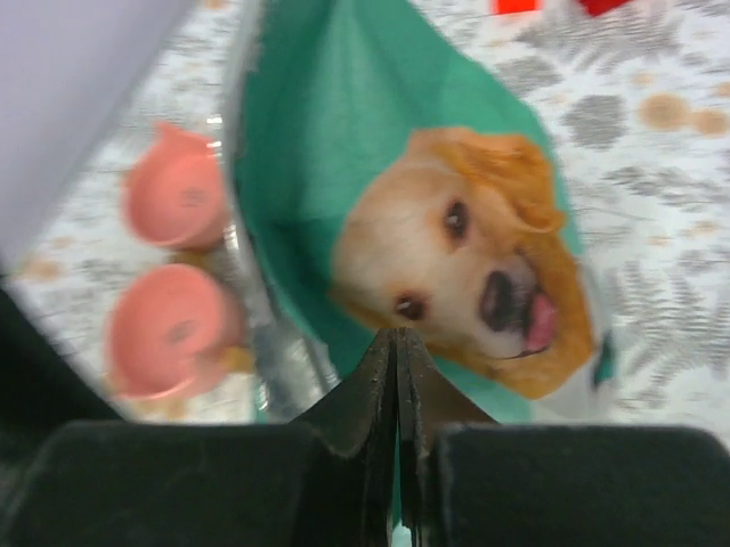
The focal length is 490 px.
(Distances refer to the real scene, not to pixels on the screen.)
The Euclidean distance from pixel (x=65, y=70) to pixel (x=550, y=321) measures 73.3 cm.
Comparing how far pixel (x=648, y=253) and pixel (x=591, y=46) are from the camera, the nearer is pixel (x=648, y=253).
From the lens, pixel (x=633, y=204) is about 42.1 cm away.
